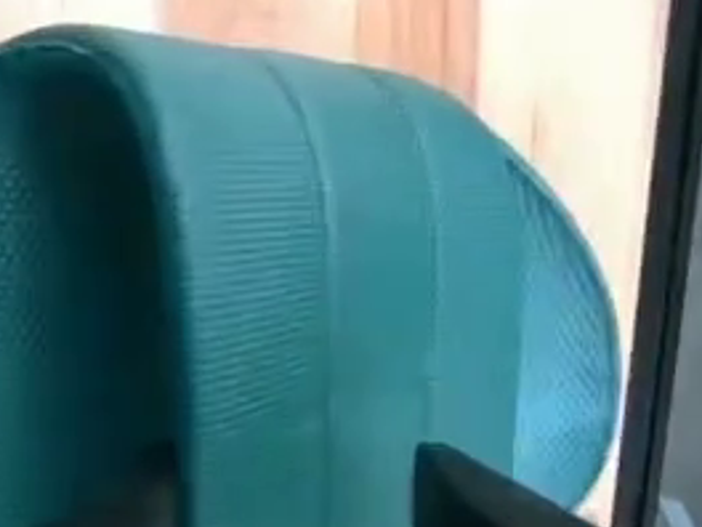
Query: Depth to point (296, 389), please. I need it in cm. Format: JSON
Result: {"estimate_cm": 10.3}
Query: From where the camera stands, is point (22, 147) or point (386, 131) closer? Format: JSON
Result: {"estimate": "point (22, 147)"}
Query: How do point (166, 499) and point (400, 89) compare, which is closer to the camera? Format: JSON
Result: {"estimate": "point (166, 499)"}
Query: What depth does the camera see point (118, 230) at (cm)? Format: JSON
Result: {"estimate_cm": 10.4}
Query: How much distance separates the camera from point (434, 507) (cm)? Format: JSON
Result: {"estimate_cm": 9.7}
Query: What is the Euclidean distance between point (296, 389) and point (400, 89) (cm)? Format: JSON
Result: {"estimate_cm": 5.1}
